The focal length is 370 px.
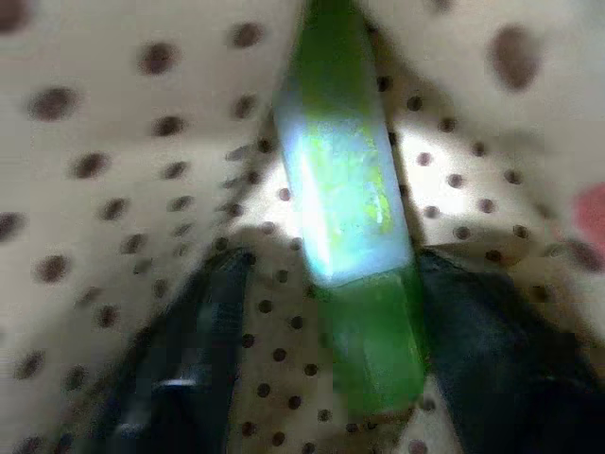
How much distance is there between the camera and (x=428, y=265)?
3.74 inches

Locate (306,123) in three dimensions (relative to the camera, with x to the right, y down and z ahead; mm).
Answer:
(2, -23, 82)

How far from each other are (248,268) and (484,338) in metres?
0.059

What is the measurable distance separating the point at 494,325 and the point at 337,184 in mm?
43

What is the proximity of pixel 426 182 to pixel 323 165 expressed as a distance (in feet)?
0.102

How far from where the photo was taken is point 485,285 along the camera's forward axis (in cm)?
7.6

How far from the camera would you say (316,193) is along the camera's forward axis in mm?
88

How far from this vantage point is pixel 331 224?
0.090 m

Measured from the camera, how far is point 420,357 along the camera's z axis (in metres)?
0.096

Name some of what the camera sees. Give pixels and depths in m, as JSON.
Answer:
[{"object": "green marker", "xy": [345, 208], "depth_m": 0.089}]

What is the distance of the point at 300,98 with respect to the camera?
8.1 centimetres

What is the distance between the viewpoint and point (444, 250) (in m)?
0.101

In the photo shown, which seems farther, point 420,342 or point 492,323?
point 420,342

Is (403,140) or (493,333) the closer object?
(493,333)

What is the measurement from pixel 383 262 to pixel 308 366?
0.039 meters

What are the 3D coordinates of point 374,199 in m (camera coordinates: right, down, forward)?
(0.018, -0.007, 0.089)

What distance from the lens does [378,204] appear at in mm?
89
